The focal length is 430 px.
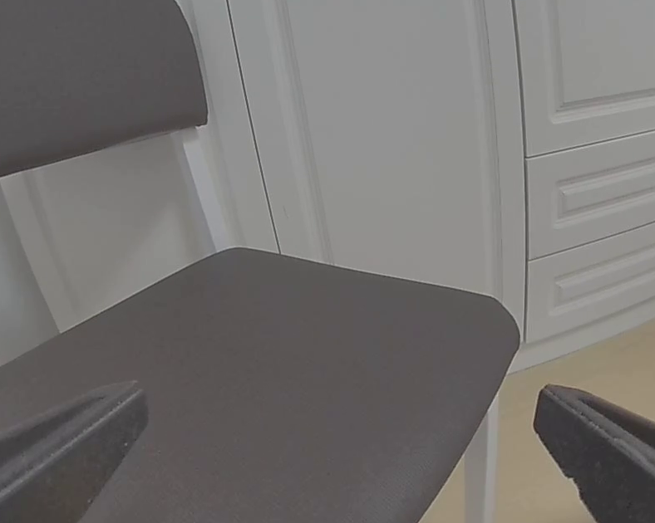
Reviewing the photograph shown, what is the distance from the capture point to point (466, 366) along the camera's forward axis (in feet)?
0.93

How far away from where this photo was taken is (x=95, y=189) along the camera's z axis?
1.850 feet

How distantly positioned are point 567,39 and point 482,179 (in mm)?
259

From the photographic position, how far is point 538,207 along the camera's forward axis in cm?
65.9

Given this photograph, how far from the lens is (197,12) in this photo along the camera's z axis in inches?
18.87

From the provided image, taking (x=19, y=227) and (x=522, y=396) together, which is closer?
(x=19, y=227)

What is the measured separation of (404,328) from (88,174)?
0.48 meters

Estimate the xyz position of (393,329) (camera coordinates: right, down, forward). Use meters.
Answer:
(0.050, 0.052, 0.331)

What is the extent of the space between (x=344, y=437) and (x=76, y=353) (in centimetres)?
26.4

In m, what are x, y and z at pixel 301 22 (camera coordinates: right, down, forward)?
(-0.036, -0.307, 0.500)

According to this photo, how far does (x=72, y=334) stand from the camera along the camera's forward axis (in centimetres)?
39.6

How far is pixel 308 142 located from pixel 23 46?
1.202 feet

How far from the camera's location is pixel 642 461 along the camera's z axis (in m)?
0.06

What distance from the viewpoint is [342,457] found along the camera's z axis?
0.24 meters

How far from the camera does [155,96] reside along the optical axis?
17.28 inches

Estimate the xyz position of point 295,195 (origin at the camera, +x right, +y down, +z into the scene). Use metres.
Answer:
(-0.046, -0.093, 0.605)

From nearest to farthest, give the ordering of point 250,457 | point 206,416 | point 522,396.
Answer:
1. point 250,457
2. point 206,416
3. point 522,396

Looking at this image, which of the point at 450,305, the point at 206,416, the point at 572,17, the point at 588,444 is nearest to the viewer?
the point at 588,444

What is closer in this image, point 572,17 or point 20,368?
point 20,368

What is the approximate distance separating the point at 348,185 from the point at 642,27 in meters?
0.57

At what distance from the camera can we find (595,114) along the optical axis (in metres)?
0.60

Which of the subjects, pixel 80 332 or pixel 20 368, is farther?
pixel 80 332

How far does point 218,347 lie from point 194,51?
0.35 metres
